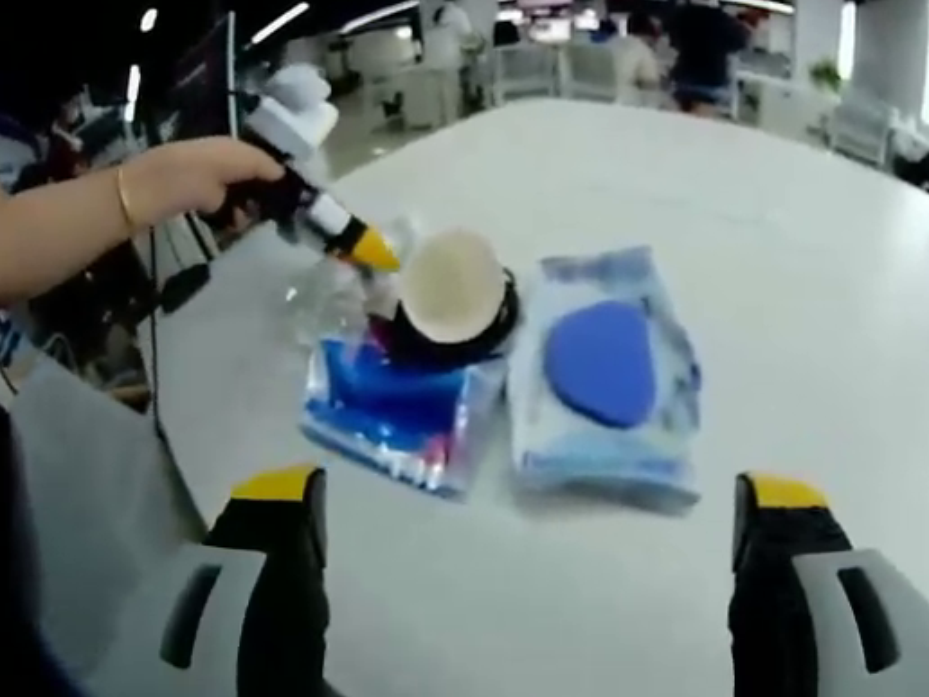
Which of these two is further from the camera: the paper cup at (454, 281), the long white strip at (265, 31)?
The long white strip is further away.

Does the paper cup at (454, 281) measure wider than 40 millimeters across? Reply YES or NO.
YES

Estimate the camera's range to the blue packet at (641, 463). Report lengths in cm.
Roughly 18.8 centimeters from the viewpoint.

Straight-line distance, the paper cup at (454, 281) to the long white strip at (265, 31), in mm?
It comes to 6229 millimeters.

